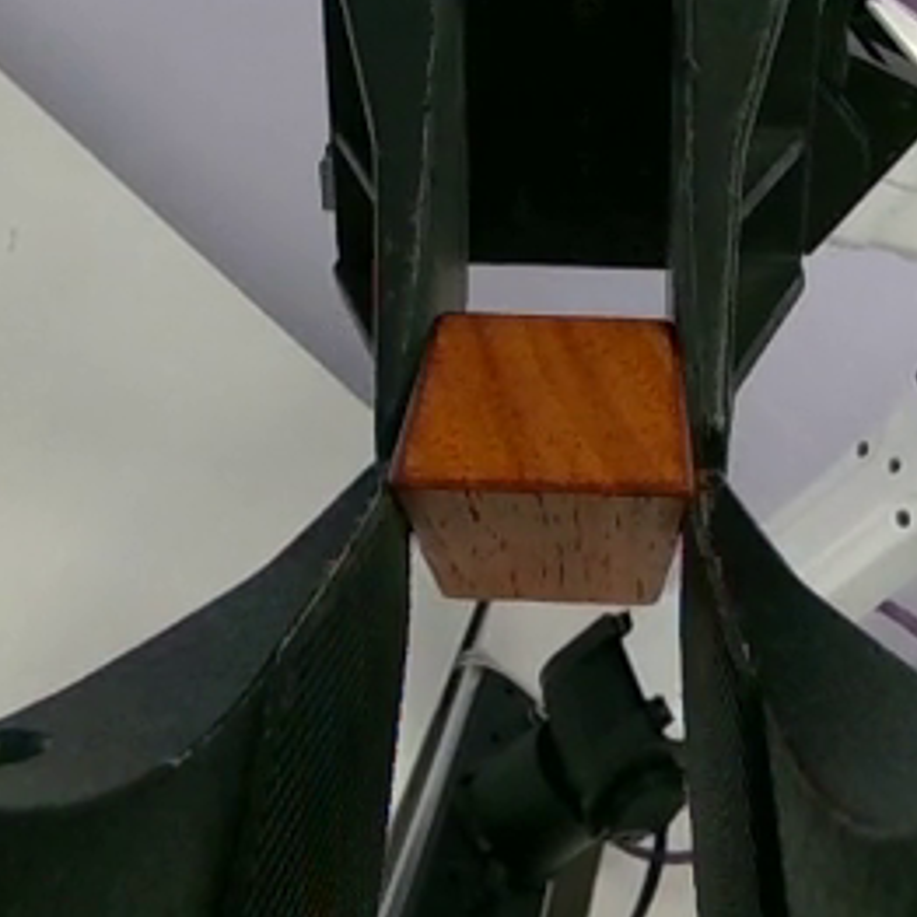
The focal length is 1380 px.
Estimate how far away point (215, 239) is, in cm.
89.7
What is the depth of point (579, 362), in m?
0.156
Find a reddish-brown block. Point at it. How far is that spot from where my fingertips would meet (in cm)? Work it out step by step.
Where the fingertips would meet: at (542, 487), depth ~ 14.9 cm
Reddish-brown block: at (544, 474), depth ~ 14.3 cm
Forward = object depth - fingertip depth = 14.3 - 14.9 = -0.6 cm
Right of the fingertips ~ 0.0 cm
Down from the fingertips ~ -0.2 cm
Distance = sqrt(forward**2 + right**2 + down**2) = sqrt((-0.6)**2 + 0.0**2 + (-0.2)**2) = 0.6 cm
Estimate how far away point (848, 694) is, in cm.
8.3
